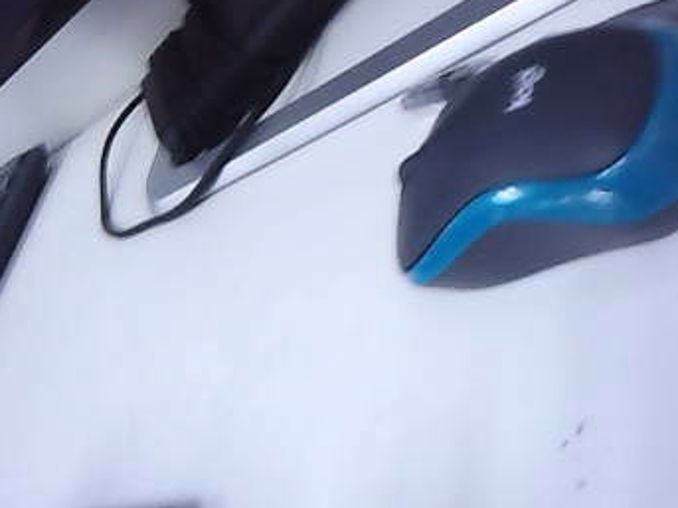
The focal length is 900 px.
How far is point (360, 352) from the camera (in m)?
0.269
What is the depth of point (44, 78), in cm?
58.0
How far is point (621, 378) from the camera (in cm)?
19.7
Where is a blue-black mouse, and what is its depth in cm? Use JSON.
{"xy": [578, 149], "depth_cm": 19.6}
